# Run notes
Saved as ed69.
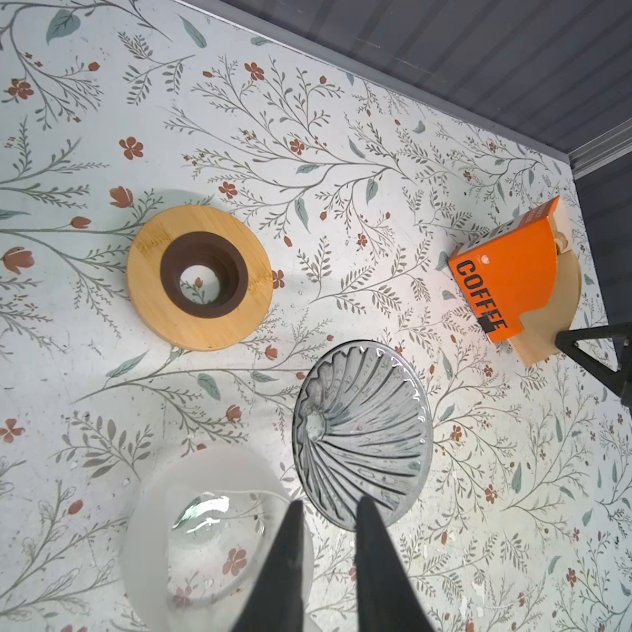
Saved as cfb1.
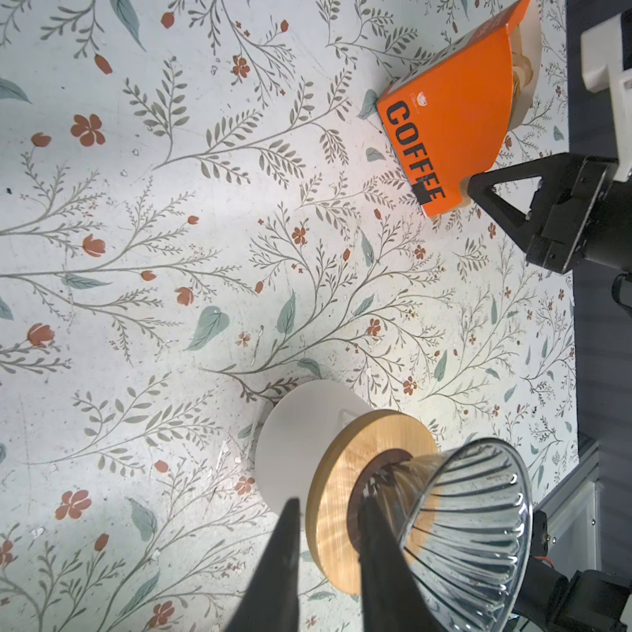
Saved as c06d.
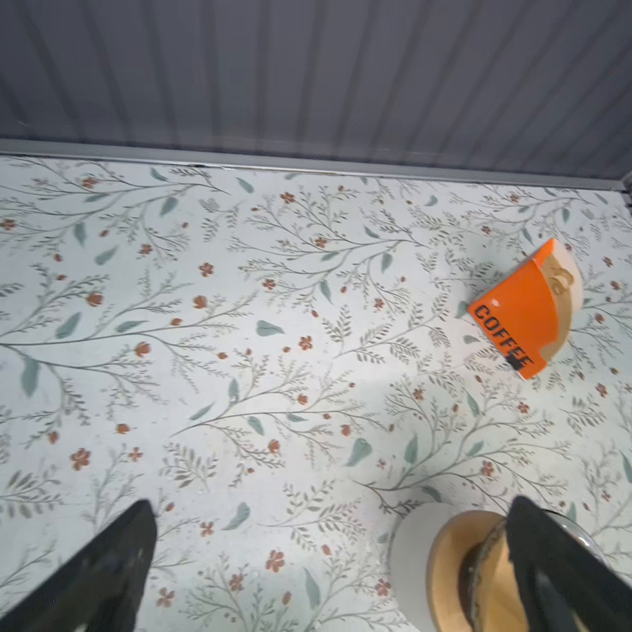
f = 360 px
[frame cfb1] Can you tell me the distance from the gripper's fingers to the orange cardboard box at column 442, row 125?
roughly 28.8 centimeters
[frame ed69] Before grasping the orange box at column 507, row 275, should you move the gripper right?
Yes.
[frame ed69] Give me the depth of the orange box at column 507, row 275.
38.2 centimeters from the camera.
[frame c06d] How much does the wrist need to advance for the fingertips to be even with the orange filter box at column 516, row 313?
Estimated 30.8 centimeters.
